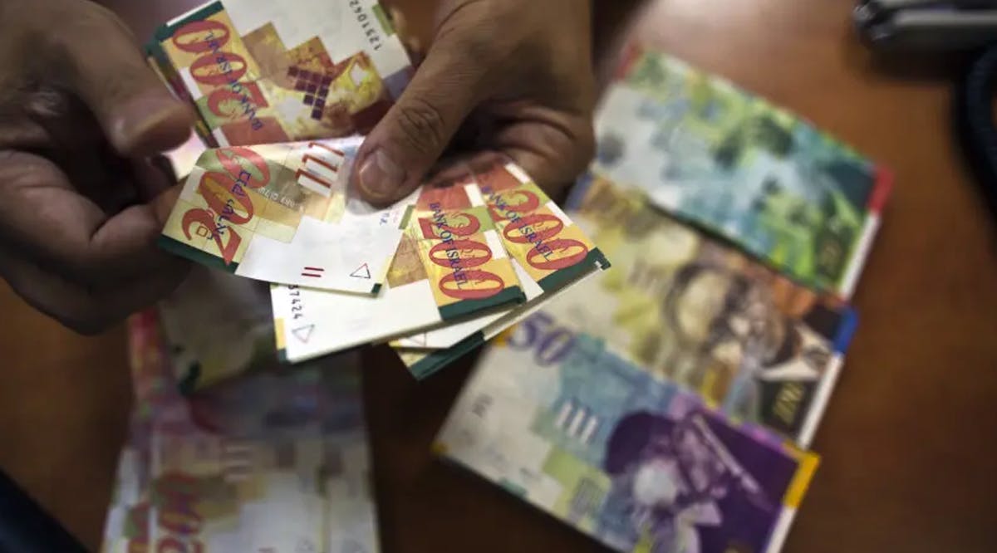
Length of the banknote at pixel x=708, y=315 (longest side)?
It's about 133 mm long.
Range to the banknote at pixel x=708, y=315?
About 405 mm.
